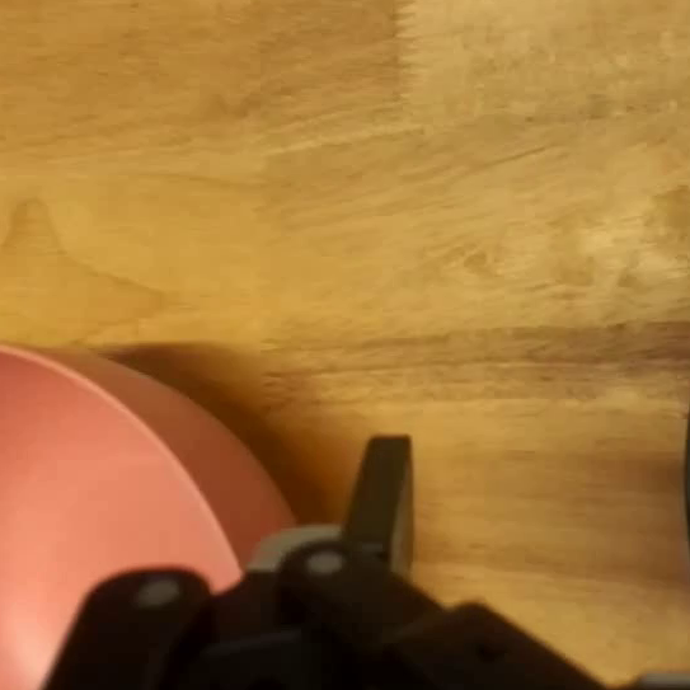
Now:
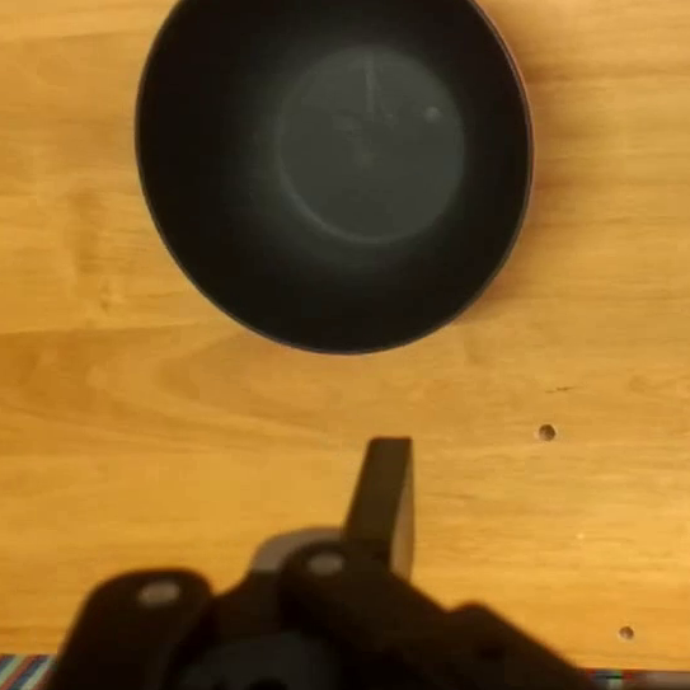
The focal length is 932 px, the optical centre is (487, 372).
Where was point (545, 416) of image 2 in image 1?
out of view
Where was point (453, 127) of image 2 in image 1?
hidden
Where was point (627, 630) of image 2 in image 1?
out of view
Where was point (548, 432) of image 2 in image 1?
out of view
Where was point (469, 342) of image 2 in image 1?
out of view
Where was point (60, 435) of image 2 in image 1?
out of view
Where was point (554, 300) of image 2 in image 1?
out of view
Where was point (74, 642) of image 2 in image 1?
on the gripper
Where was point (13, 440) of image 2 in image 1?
out of view
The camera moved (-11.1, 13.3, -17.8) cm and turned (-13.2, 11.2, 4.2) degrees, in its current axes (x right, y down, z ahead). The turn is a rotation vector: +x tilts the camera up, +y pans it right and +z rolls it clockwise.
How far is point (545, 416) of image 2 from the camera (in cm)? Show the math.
Match in image 1: out of view, so can't triangulate
Estimated depth: about 50.5 cm
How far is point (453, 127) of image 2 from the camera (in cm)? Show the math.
Match in image 1: hidden, so can't triangulate
Estimated depth: about 45.4 cm
